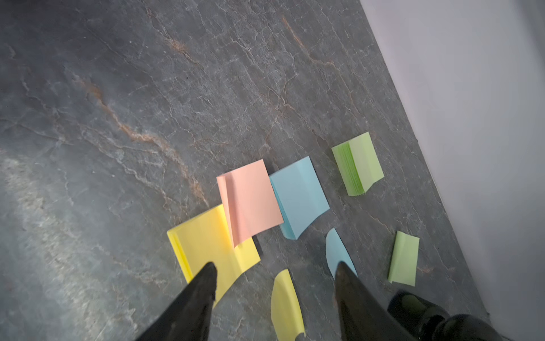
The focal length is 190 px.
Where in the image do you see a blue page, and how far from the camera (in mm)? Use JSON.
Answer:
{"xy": [335, 248], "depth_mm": 277}

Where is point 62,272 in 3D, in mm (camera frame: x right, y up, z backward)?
(-188, -88, -169)

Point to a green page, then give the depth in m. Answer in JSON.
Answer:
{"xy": [404, 258], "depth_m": 0.321}

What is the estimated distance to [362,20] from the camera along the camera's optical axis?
1.224 ft

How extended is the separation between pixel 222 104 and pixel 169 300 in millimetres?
213

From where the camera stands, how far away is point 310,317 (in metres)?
0.25

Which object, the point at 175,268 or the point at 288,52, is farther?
the point at 288,52

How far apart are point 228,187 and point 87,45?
0.659 ft

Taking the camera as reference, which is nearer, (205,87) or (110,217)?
(110,217)

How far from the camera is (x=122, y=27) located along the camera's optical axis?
0.700 feet

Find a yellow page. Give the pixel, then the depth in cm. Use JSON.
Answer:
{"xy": [286, 301], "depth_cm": 24.1}

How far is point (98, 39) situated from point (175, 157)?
0.457 ft

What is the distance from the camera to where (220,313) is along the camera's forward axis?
21.3 cm

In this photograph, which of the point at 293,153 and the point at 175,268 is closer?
the point at 175,268

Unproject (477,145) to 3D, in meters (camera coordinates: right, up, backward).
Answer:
(0.343, 0.032, -0.321)

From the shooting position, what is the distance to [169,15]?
235 millimetres

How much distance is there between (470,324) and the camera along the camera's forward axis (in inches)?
9.13

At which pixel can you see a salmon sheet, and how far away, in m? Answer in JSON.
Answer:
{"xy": [250, 200], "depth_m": 0.227}

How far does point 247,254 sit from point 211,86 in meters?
0.20

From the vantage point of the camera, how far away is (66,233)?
173 millimetres

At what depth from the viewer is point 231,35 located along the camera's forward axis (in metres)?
0.26
